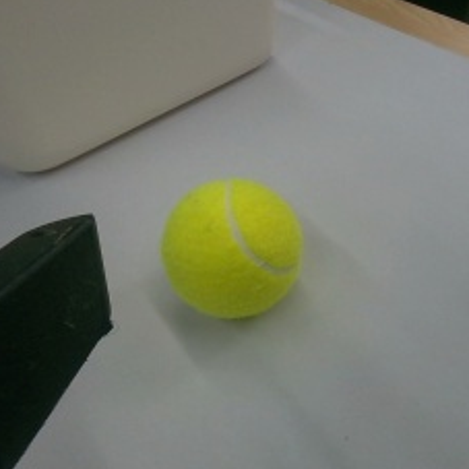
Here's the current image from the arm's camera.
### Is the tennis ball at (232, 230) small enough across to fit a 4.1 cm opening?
No.

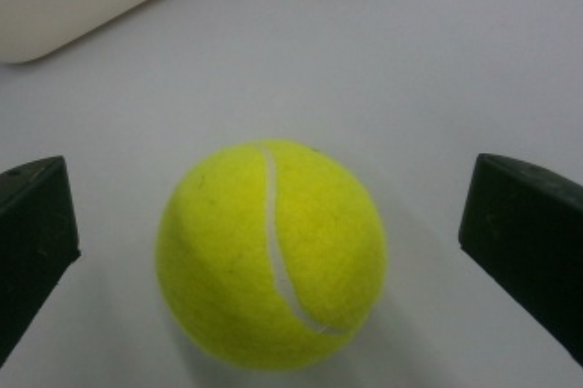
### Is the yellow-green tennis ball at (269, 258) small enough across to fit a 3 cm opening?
No.

